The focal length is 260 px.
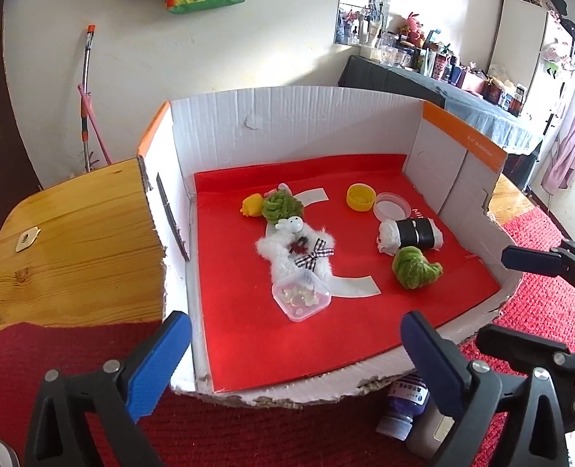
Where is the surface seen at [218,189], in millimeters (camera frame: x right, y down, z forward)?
(-73, -47, 259)

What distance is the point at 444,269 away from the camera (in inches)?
7.86

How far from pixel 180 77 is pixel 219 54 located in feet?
0.67

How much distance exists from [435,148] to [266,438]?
1.030 ft

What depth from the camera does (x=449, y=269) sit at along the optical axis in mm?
199

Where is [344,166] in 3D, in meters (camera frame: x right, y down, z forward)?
(0.067, -0.079, 0.285)

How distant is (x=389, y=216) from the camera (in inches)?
9.76

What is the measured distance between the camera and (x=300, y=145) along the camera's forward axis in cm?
25.6

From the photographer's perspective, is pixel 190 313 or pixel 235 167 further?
pixel 235 167

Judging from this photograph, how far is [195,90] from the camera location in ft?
3.34

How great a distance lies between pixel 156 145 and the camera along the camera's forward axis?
140mm

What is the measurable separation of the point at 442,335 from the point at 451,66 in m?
1.48

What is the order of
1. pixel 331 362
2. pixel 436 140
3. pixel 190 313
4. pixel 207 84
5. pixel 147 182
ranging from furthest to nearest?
pixel 207 84, pixel 436 140, pixel 190 313, pixel 331 362, pixel 147 182

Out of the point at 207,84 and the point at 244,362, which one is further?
the point at 207,84

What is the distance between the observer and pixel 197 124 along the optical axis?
0.21 m

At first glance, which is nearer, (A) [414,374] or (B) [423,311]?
(A) [414,374]

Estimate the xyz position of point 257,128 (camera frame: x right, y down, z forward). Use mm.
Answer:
(-30, -102, 231)

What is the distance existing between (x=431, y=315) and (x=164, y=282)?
0.19 meters

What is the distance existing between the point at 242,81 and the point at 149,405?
4.212 ft

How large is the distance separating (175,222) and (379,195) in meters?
0.20

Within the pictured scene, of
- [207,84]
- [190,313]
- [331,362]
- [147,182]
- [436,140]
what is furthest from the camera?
[207,84]

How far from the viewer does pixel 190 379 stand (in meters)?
0.12

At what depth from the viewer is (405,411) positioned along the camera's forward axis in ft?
0.36
